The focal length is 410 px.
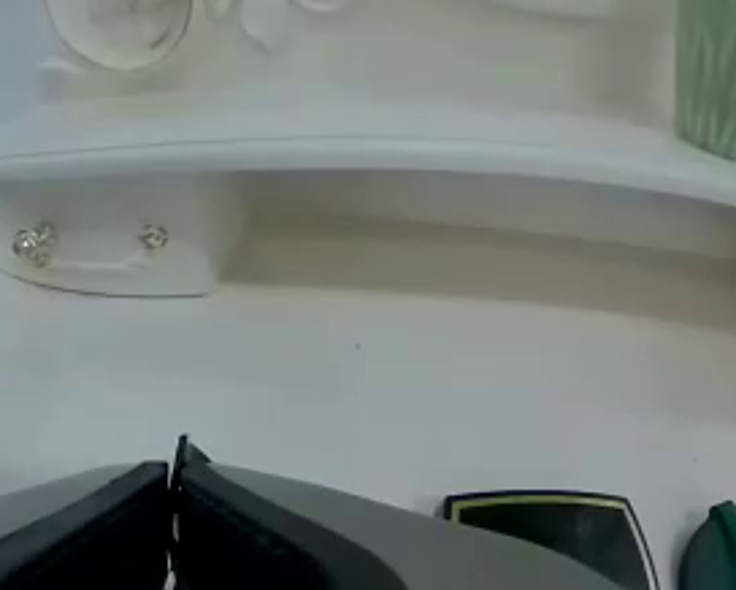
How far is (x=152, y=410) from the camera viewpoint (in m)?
0.14

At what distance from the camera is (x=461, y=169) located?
6.07 inches

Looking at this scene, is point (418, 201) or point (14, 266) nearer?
point (14, 266)

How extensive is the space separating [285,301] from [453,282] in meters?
0.09

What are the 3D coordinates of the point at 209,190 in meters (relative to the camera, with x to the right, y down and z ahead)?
(-0.071, -0.049, 0.177)

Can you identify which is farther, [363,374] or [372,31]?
[372,31]

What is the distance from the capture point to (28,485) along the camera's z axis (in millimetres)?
104

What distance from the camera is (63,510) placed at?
63 millimetres

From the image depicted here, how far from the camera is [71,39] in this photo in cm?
19.8

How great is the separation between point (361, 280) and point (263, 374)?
0.280 feet

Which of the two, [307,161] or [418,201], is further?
[418,201]

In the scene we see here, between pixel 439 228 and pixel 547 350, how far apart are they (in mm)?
112

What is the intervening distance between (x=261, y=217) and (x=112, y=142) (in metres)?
0.14

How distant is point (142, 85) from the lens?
0.23 metres

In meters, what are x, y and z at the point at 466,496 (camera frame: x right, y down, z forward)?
(0.032, 0.058, 0.123)

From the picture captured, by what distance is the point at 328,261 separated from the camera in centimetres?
24.5

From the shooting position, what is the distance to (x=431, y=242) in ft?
0.89

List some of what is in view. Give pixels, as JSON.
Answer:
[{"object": "compact", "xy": [556, 537]}]
